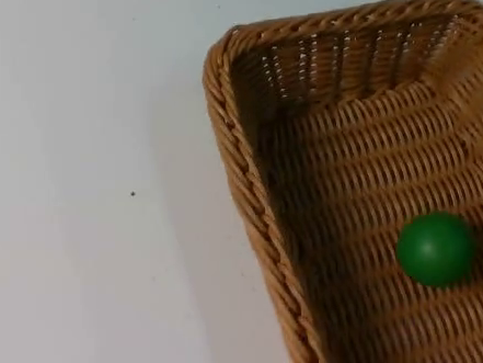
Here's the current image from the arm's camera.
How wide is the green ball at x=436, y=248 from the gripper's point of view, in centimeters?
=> 4.3 cm
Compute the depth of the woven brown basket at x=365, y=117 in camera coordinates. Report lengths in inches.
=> 17.4 in
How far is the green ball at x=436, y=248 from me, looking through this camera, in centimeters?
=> 36.8 cm
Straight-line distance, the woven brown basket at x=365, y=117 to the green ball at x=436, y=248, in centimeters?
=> 10.9 cm
